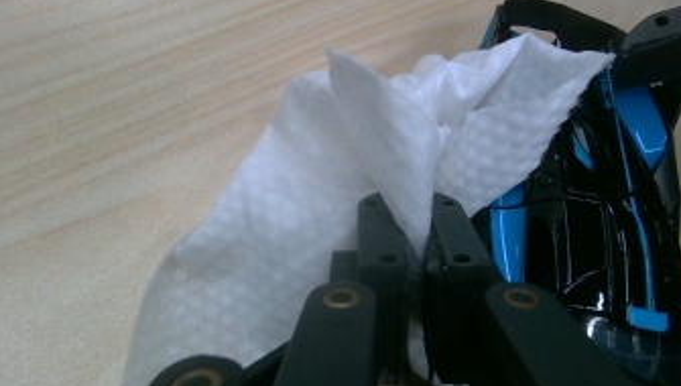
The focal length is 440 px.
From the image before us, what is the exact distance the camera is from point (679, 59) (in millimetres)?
115

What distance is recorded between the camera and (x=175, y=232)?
0.324 ft

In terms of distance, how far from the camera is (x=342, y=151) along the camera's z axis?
3.91 inches

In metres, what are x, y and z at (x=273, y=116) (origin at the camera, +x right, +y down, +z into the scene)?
(-0.016, -0.019, 0.111)

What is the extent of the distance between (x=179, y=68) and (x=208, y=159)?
0.03 meters

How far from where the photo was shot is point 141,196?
0.10m

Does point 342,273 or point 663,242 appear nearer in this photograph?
point 342,273

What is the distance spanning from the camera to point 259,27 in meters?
0.13

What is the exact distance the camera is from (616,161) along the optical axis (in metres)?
0.11

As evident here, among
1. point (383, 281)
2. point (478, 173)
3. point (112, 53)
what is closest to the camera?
point (383, 281)

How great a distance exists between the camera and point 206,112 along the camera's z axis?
0.12m

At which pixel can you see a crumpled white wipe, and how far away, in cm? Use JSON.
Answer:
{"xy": [340, 179], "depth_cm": 9.8}

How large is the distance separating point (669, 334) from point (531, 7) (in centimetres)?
8.6

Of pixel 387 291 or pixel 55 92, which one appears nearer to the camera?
pixel 387 291

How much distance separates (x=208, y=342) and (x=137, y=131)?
5.5 cm

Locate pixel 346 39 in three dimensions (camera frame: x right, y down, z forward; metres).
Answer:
(0.002, -0.048, 0.139)

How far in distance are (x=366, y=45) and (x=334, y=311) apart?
0.330 ft

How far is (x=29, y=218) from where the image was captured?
0.316ft
